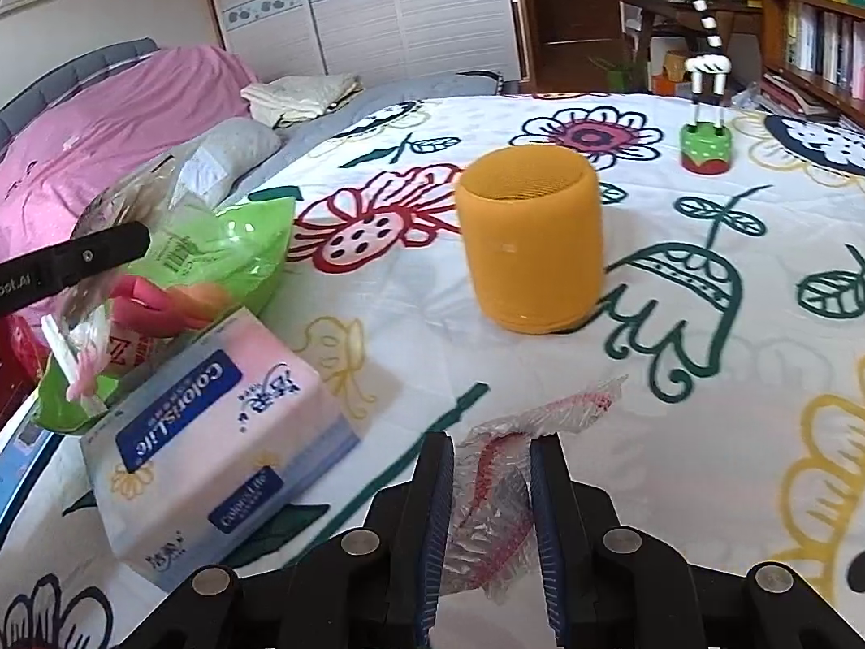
greater camera distance (the orange mug-shaped speaker, the pink cover near x=84, y=144): the pink cover
spatial distance the orange mug-shaped speaker near x=525, y=203 to the pink cover near x=84, y=144: 1724 mm
the orange mug-shaped speaker - width: 65 mm
